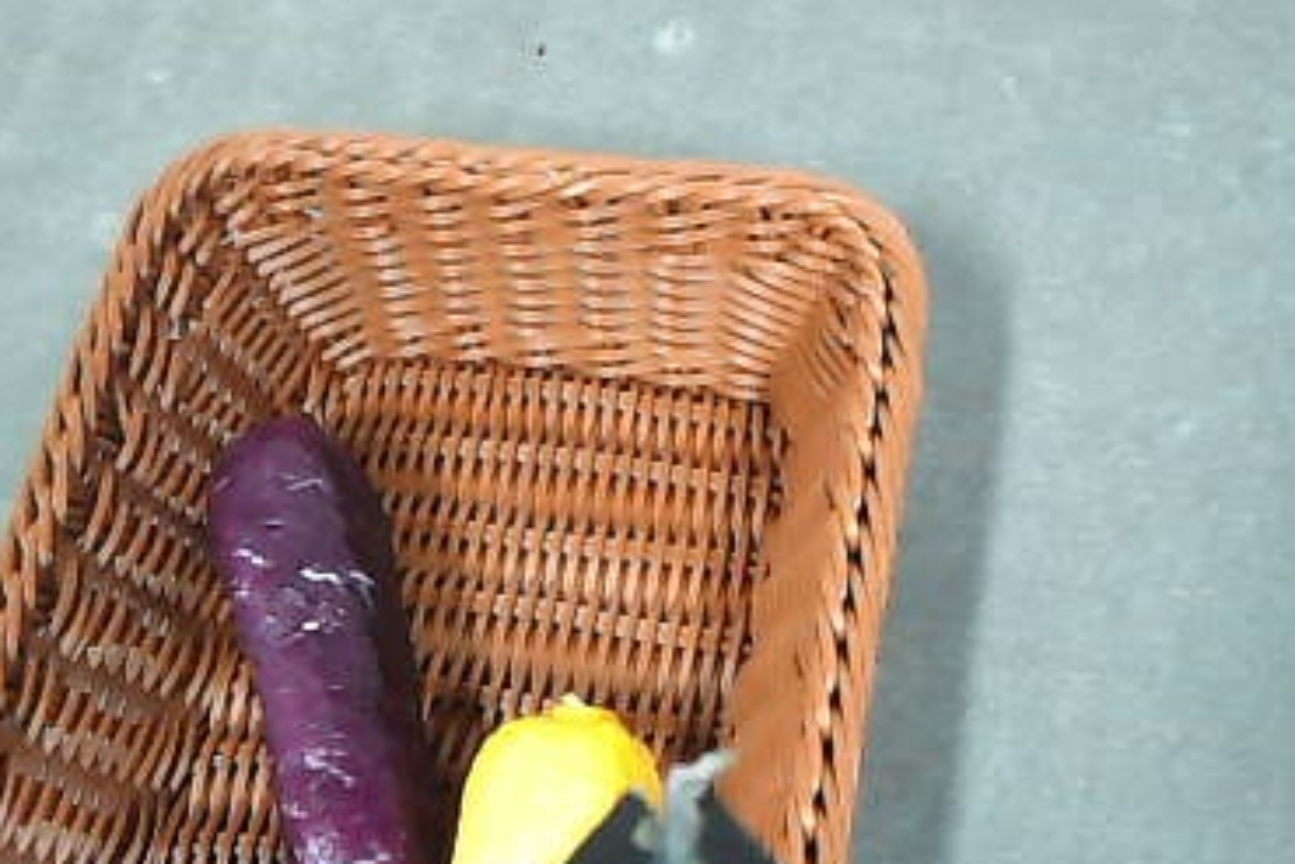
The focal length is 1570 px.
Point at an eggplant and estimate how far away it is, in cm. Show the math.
Position in the image: (295, 522)
Opposite edges: (269, 749), (419, 712)
Apparent span = sqrt((419 - 269)**2 + (749 - 712)**2) = 154 px
Real span ~ 3.2 cm
Depth = focal length * real span / apparent span = 1570 * 3.2 / 154 = 32.6 cm
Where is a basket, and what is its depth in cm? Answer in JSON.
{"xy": [624, 383], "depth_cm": 41.6}
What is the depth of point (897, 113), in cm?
45.5
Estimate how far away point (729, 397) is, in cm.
41.0
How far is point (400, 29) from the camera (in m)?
0.485
